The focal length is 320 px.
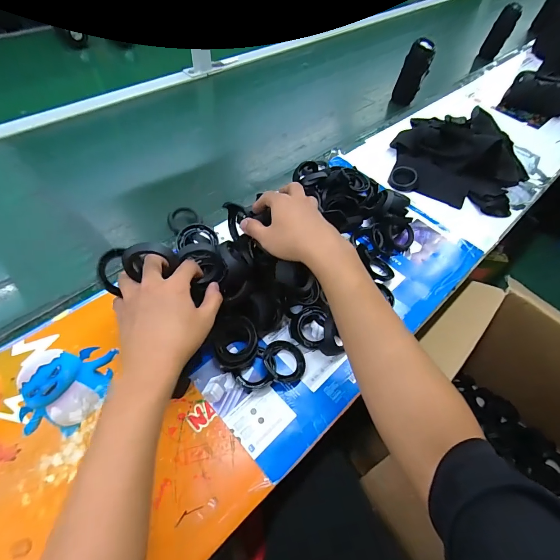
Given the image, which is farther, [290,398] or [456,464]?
[290,398]

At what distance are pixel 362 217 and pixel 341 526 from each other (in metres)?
0.505

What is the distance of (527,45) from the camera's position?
1321 mm

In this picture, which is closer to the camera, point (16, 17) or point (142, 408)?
point (142, 408)

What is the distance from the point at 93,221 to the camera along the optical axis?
59.7 cm

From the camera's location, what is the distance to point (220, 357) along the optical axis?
17.60 inches

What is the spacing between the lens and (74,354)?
44.4 cm

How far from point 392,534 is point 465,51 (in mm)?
2723

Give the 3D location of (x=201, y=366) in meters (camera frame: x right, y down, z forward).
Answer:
(-0.111, 0.122, 0.454)

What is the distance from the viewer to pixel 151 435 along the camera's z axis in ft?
0.941

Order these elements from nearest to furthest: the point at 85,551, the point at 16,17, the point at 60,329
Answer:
the point at 85,551, the point at 60,329, the point at 16,17

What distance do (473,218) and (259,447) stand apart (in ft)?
2.007

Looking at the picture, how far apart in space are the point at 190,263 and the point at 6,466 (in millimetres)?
313

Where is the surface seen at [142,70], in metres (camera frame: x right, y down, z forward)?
(-0.474, -0.724, 1.111)

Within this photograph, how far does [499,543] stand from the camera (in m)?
0.224

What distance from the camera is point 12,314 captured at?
482 millimetres

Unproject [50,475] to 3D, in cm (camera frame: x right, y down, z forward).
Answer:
(-26.2, 22.3, 36.8)

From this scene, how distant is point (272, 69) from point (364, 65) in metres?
0.323

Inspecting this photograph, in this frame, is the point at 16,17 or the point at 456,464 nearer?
the point at 456,464

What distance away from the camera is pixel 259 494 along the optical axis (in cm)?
37.5

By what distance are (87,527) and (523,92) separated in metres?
1.377

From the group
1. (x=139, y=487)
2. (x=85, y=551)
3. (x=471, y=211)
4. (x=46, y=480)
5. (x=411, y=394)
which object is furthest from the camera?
(x=471, y=211)

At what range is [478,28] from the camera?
207.5cm
